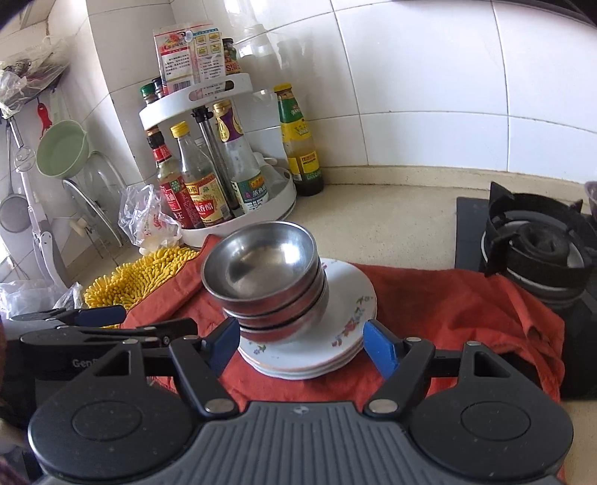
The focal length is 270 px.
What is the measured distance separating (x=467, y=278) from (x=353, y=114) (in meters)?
0.44

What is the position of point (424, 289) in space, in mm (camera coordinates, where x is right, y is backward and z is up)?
(161, -337, -43)

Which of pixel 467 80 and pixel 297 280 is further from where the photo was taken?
pixel 467 80

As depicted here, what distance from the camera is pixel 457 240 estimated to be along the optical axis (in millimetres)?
396

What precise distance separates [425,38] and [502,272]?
1.493 feet

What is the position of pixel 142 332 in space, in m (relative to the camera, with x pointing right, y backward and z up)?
(-0.100, -0.151, -0.048)

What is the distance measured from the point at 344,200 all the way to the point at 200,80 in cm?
38.8

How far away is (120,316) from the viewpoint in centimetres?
22.9

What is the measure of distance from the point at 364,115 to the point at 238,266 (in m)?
0.46

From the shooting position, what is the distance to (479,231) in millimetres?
398

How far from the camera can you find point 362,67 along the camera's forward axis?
18.77 inches

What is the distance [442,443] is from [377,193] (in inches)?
23.43

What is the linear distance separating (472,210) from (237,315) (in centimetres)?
45.3

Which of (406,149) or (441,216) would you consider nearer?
(441,216)

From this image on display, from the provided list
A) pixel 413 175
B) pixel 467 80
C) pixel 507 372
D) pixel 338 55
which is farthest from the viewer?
pixel 413 175

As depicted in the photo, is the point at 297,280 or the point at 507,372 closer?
the point at 507,372

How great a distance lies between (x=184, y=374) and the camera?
6.8 centimetres

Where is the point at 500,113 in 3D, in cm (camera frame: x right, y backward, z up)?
(40.5, -40.1, 29.1)

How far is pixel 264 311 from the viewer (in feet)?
0.80

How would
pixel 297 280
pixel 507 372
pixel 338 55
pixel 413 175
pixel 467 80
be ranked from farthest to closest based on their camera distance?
pixel 413 175, pixel 338 55, pixel 467 80, pixel 297 280, pixel 507 372

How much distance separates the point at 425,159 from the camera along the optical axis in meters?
0.55

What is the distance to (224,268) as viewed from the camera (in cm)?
29.0

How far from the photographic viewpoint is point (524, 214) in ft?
1.18
